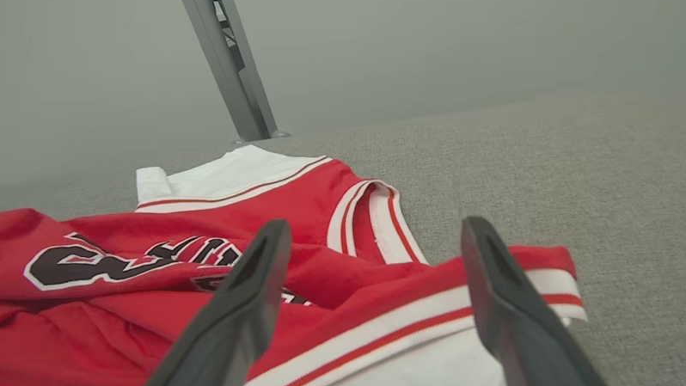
(1) What's the z-distance of point (x=655, y=216) from the camera?
Solution: Roughly 248 mm.
(2) How much farther than point (x=665, y=210) is point (x=467, y=75) from the camera?
Solution: Roughly 394 mm.
(3) Which is nearer to the camera, would you say: point (x=131, y=364) or point (x=248, y=23)?
Solution: Point (x=131, y=364).
(4) does the camera sit more than 430 mm from point (x=310, y=5)
Solution: Yes.
